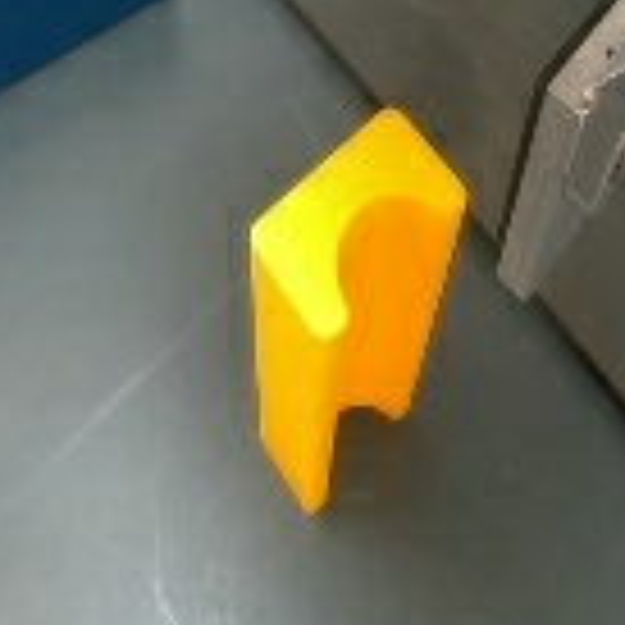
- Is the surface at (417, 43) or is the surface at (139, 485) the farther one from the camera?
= surface at (417, 43)
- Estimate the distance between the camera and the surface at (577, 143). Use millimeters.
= 105
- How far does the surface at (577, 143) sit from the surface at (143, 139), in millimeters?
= 227
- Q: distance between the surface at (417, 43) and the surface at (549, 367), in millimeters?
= 110
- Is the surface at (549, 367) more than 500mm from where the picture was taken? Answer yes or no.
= no
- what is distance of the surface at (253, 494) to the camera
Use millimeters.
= 248
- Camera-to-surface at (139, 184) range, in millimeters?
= 291
